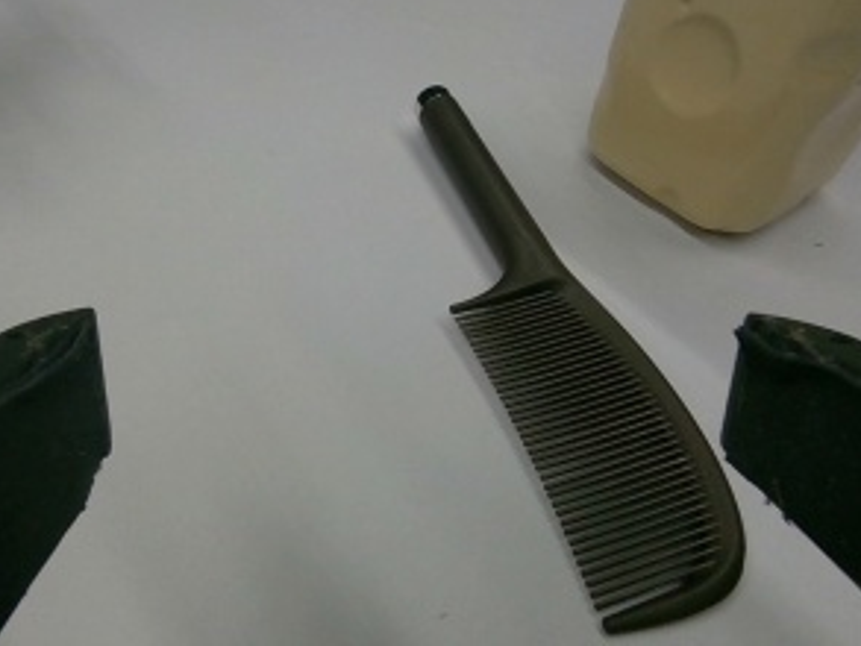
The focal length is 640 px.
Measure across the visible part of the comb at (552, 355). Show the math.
Real span ≈ 4.5 cm
Edges: (493, 384), (617, 324)
Span in pixels = sqrt((617 - 493)^2 + (384 - 324)^2) = 138 px
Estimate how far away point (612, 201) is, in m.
0.264
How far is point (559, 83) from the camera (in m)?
0.326
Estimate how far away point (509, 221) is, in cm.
23.3
